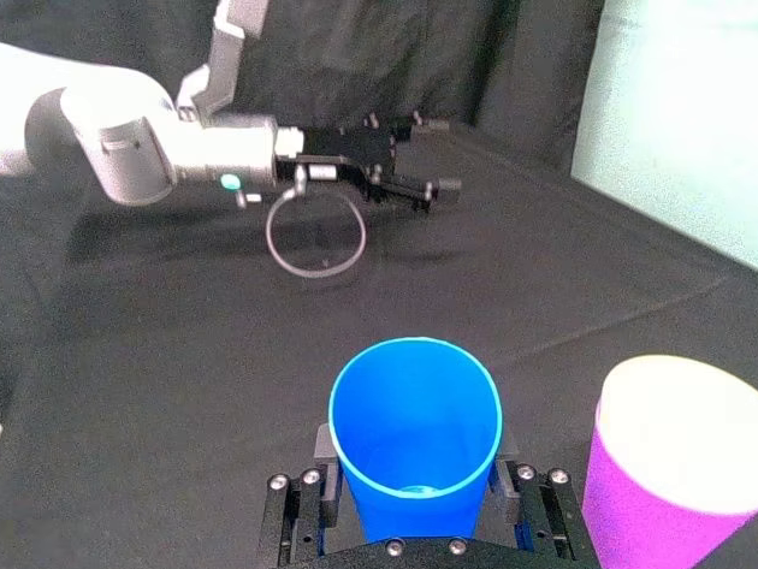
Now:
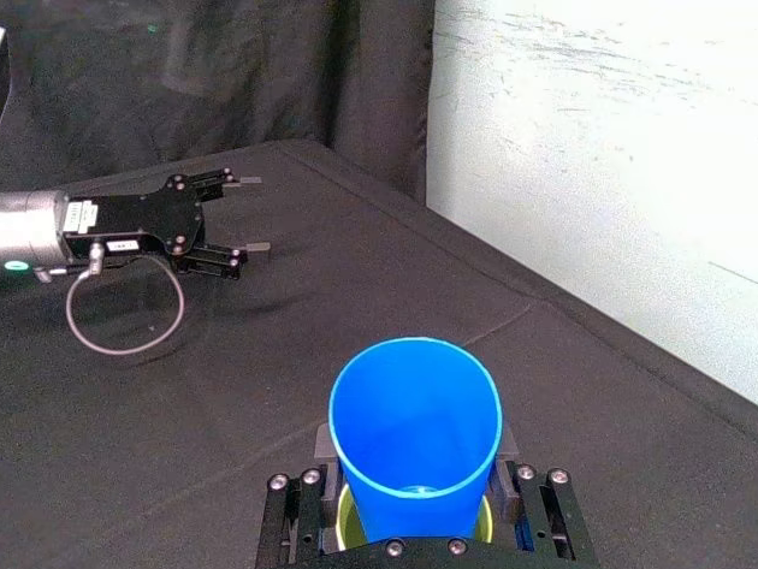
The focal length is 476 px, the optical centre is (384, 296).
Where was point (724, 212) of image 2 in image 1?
out of view
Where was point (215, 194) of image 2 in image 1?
[405, 136]
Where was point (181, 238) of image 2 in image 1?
[379, 168]
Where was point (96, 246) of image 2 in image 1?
[301, 170]
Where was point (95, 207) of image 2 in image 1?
[301, 135]
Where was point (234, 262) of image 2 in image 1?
[427, 196]
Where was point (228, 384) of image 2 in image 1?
[404, 318]
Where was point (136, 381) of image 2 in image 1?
[317, 306]
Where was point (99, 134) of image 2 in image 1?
[267, 100]
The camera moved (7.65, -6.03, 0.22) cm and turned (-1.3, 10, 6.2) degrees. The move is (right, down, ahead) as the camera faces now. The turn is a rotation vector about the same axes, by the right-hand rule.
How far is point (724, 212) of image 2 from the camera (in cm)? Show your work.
In image 1: out of view, so can't triangulate
Estimated depth ≈ 56.6 cm
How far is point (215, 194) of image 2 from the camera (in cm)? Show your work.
In image 1: (405, 136)
Lens distortion: small
With the camera's turn undone = (405, 136) rotated by (1.3, -10, -6.2) degrees = (303, 125)
Disparity in x = 303 - 215 = 88 px
Pixels from centre = 303 - 384 = -81 px
Depth = (focal length × move right - pixels from centre × move ahead) / disparity = (476 × 7.65 - (-81) × 0.22) / 88 = (3641.4 - (-17.82)) / 88 = 3659.22 / 88 = 41.6 cm
